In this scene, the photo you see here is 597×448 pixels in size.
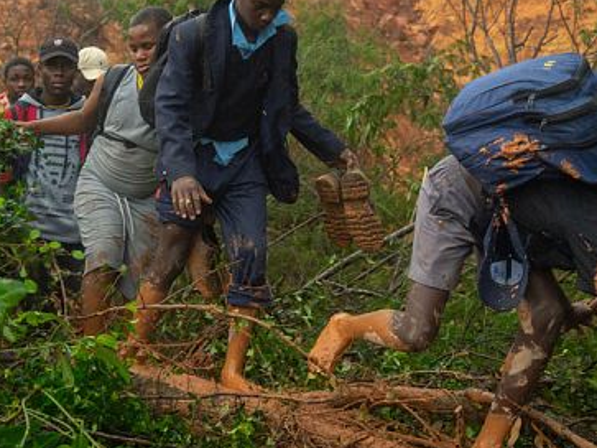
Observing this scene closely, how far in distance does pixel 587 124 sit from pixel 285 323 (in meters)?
2.23

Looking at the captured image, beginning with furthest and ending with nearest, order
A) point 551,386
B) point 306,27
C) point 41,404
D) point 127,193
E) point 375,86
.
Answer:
point 306,27, point 375,86, point 127,193, point 551,386, point 41,404

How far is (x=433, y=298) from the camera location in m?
4.03

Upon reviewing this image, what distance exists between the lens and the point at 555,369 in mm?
4691

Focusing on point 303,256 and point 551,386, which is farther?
point 303,256

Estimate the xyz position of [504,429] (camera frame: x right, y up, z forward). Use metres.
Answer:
(0.65, -0.65, 3.83)

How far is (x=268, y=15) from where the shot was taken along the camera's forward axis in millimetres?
4429

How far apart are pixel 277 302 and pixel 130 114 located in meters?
1.08

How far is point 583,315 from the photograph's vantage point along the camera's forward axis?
4018mm

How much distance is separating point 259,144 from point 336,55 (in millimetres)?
5669

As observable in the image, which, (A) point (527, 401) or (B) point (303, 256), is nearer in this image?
(A) point (527, 401)

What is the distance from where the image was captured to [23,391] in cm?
345

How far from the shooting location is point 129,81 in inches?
209

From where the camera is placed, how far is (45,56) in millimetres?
5905

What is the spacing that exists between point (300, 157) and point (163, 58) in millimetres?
4267

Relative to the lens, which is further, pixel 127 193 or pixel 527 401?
pixel 127 193

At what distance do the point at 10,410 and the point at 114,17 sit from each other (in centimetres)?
1127

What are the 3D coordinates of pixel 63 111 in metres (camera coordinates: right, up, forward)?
(-1.22, 0.58, 5.95)

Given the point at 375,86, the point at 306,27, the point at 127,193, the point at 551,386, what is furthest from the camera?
the point at 306,27

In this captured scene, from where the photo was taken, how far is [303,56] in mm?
10271

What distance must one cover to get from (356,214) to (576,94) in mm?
1331

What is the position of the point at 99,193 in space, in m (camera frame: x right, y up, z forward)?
(-0.90, 0.14, 5.25)

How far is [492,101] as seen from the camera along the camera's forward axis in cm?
364
